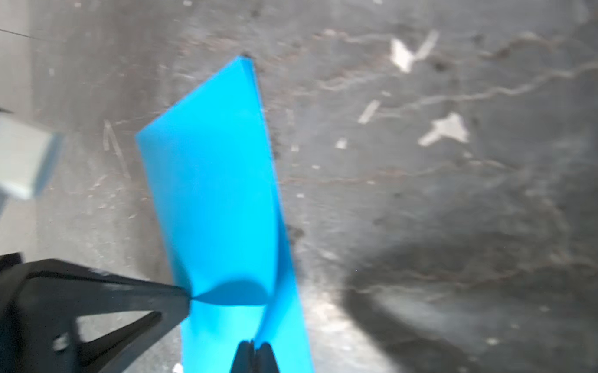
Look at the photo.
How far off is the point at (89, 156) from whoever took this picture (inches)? About 10.4 inches.
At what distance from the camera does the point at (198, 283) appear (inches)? About 6.3 inches.
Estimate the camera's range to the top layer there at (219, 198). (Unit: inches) About 5.7 inches.
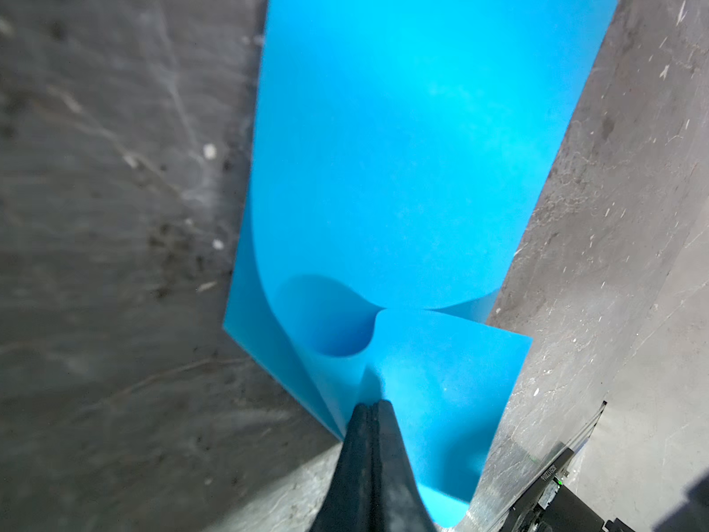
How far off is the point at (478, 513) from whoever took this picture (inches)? About 9.7 inches.
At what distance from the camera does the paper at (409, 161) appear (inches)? About 2.7 inches.
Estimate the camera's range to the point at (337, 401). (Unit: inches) About 3.4 inches.
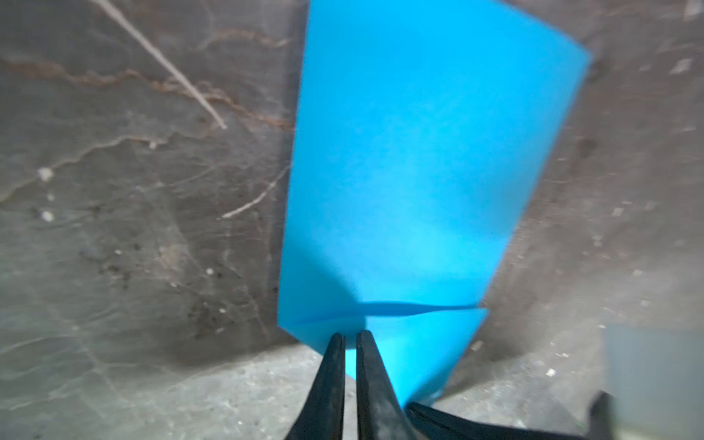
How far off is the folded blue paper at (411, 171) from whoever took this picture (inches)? About 3.4 inches.
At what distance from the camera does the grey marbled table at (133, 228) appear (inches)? About 2.6 inches.
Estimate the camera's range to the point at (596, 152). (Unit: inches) About 4.8 inches.
